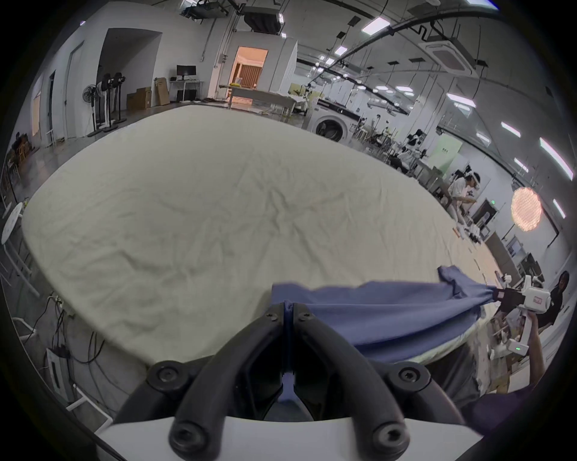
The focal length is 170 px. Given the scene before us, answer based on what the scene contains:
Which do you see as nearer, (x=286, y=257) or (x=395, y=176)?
(x=286, y=257)

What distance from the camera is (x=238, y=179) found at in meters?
0.339

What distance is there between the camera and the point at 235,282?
7.66 inches

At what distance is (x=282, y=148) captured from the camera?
1.810ft

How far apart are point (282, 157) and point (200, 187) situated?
0.938 feet

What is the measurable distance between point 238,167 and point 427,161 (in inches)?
251.64

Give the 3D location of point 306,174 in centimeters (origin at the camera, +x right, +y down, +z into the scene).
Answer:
(4.7, -15.5, 45.0)

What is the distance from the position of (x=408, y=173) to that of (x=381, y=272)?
576.2 centimetres

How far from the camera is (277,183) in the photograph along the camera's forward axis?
372 millimetres

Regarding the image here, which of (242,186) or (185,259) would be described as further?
(242,186)

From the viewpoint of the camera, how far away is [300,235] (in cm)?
28.4

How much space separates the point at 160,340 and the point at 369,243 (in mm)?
377

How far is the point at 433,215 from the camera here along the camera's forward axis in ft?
2.253

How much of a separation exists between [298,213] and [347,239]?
10.7cm

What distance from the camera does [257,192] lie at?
1.072ft

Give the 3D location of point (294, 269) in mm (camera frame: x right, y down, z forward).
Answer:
(7, 54, 234)

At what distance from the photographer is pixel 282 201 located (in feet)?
1.087

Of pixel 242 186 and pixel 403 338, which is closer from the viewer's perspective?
pixel 403 338

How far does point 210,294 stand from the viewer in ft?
0.568

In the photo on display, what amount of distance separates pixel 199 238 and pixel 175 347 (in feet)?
0.476

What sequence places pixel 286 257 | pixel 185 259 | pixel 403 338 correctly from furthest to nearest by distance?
1. pixel 286 257
2. pixel 185 259
3. pixel 403 338

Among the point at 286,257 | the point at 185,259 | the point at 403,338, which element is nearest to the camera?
the point at 403,338

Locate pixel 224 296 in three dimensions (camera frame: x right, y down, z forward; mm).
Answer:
(-74, 75, 178)
